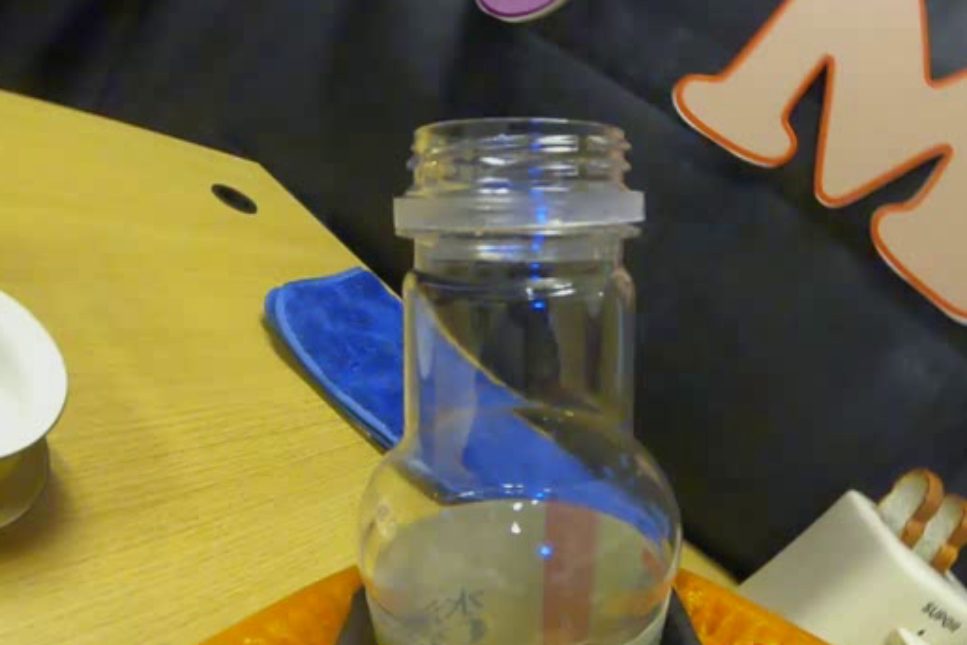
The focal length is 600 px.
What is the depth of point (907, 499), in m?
0.346
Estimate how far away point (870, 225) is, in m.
0.459
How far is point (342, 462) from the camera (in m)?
0.338
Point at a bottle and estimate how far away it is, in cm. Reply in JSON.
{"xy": [516, 497], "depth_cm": 9.5}
